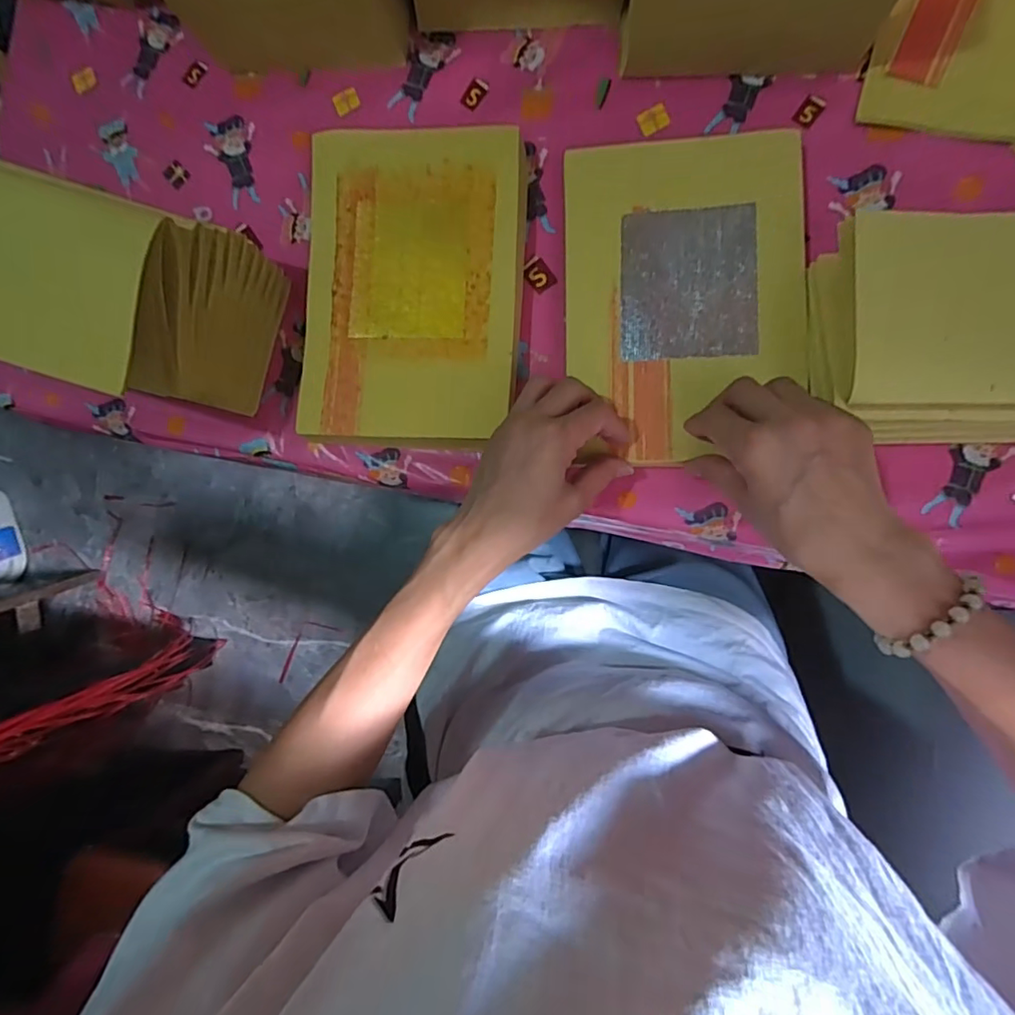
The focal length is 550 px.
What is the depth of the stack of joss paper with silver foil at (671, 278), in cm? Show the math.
Edges: (686, 140), (686, 461)
Real size: about 22.3 cm
Size in pixels = 461 - 140 = 321 px
Depth = focal length * real size / size in pixels = 550 * 22.3 / 321 = 38.2 cm
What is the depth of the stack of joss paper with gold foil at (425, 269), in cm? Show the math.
Edges: (411, 129), (411, 445)
Real size: about 23.7 cm
Size in pixels = 445 - 129 = 316 px
Depth = focal length * real size / size in pixels = 550 * 23.7 / 316 = 41.2 cm
